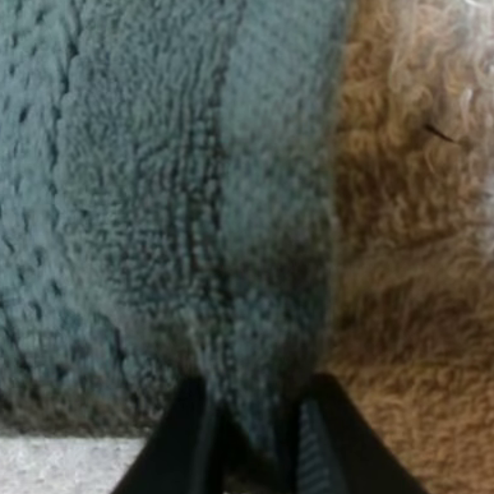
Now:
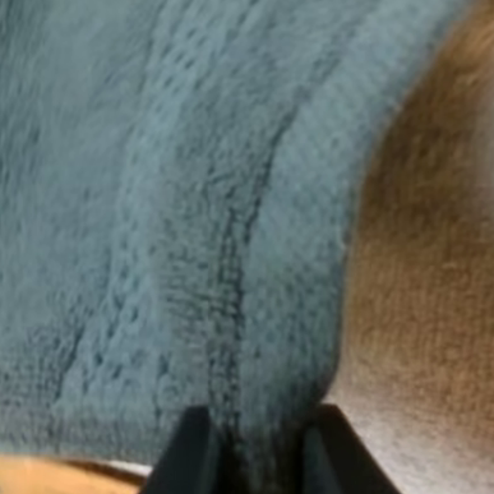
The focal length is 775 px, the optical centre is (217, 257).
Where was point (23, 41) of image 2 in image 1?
out of view
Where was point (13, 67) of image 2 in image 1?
out of view
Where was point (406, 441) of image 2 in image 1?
out of view
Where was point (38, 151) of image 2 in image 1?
out of view
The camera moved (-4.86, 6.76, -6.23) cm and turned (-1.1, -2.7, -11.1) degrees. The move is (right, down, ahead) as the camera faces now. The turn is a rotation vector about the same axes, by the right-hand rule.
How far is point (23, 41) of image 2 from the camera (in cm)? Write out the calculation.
Match in image 1: out of view, so can't triangulate
Estimated depth ≈ 16.6 cm
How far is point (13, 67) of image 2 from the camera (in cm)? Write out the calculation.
Match in image 1: out of view, so can't triangulate
Estimated depth ≈ 16.7 cm
